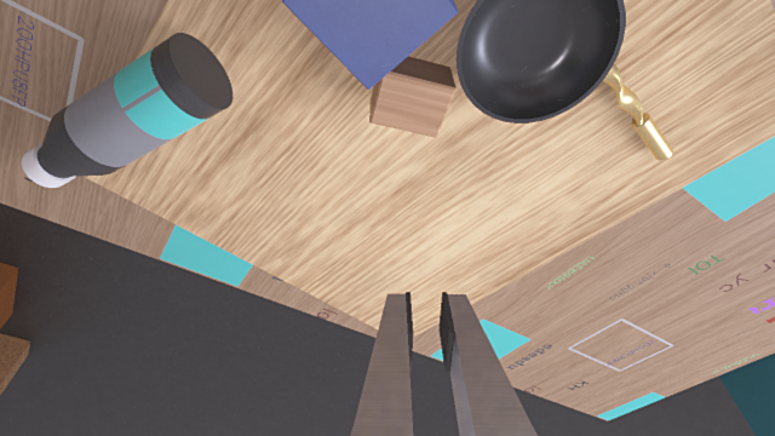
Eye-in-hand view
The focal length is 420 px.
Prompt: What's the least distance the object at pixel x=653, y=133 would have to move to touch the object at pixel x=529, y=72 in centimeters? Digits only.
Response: 1.3

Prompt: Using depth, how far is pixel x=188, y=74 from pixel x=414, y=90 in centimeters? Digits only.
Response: 13.3

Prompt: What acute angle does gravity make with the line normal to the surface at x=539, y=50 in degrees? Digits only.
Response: 0

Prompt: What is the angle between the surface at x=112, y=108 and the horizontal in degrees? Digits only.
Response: 31

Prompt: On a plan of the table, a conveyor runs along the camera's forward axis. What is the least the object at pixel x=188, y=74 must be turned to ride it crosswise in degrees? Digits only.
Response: 28

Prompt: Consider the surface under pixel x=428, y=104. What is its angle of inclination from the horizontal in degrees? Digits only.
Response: 0

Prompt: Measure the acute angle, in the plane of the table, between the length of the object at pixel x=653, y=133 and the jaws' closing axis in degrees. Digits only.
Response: 44

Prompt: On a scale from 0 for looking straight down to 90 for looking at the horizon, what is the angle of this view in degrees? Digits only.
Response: 42

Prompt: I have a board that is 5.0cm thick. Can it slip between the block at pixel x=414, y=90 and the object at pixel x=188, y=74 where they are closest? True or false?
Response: true

